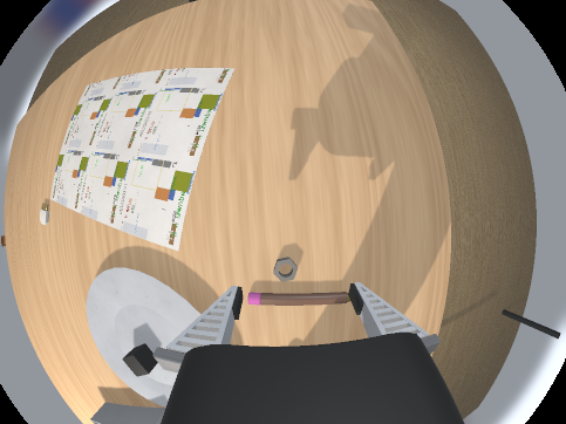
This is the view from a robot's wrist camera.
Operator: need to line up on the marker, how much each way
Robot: Go 0 in to the right and 2 in down.
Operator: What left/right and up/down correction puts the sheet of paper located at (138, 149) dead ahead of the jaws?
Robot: 7 in to the left and 4 in up.
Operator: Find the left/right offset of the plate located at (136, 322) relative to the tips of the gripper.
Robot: 7 in to the left or so.
